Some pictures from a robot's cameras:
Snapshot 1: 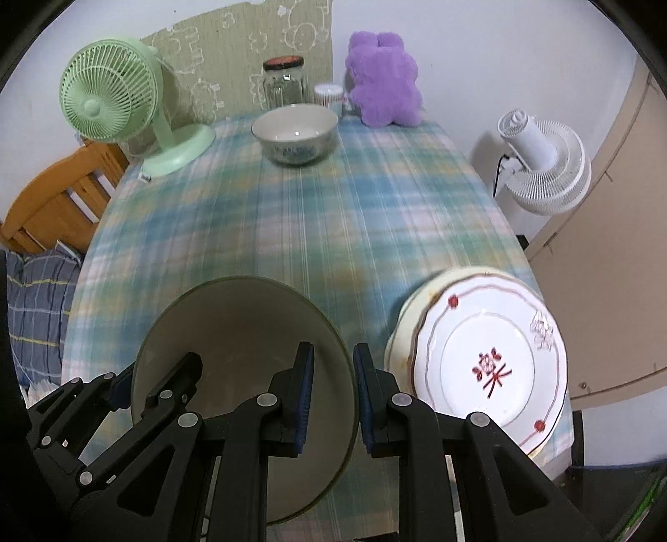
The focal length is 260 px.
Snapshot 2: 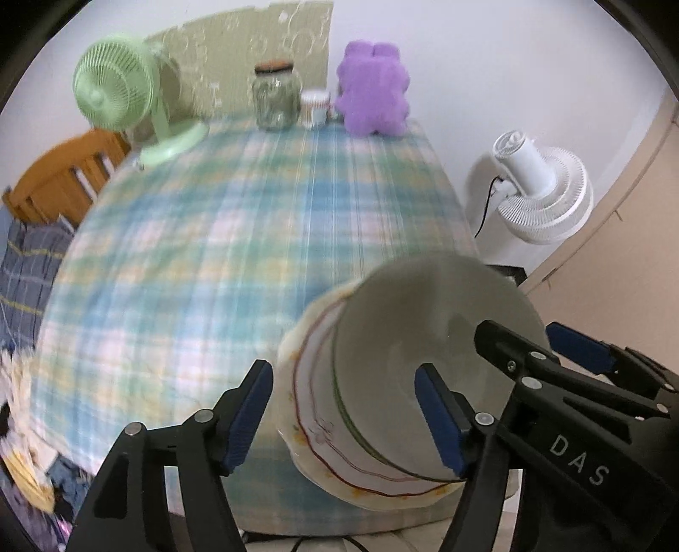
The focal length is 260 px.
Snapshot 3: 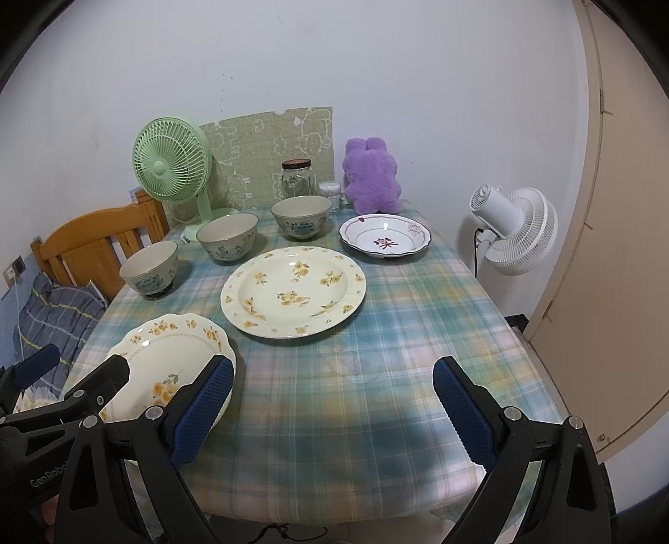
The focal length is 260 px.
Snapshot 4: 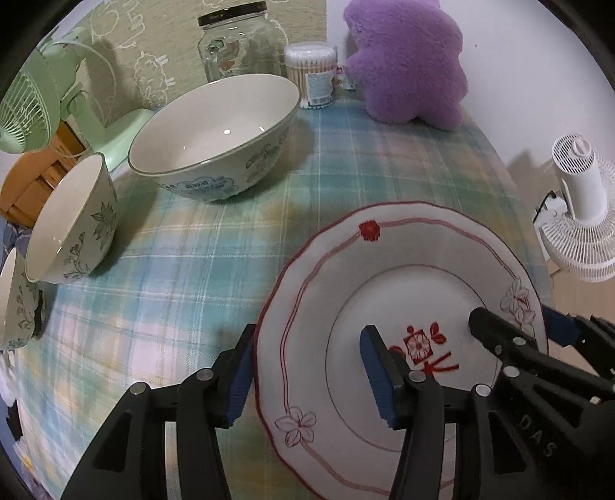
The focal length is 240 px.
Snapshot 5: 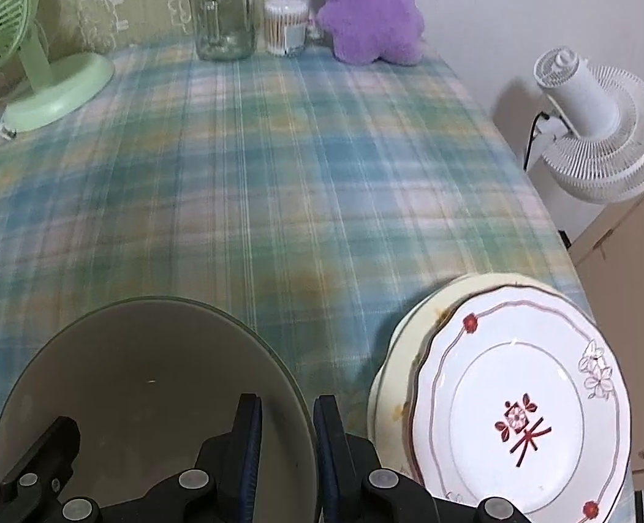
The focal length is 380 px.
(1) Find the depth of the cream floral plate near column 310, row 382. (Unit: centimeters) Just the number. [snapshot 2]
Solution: 18.7
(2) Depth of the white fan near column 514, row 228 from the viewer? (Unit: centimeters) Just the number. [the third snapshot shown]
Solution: 59.0
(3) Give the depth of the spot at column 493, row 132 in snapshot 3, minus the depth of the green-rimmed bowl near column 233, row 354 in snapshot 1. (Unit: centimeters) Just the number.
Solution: 45.8
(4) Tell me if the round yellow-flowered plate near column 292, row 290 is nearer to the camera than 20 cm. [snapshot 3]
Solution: No.
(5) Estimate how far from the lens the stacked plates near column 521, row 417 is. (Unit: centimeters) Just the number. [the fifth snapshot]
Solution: 20.8
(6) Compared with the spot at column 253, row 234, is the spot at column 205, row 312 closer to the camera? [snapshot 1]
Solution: Yes.
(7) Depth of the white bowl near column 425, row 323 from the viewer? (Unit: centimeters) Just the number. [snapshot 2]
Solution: 15.9
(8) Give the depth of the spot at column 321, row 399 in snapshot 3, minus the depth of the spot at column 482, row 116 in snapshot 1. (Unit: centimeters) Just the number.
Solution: -25.5
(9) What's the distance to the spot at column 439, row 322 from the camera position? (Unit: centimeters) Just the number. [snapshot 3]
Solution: 33.4
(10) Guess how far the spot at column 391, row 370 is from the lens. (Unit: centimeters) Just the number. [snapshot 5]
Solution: 20.2
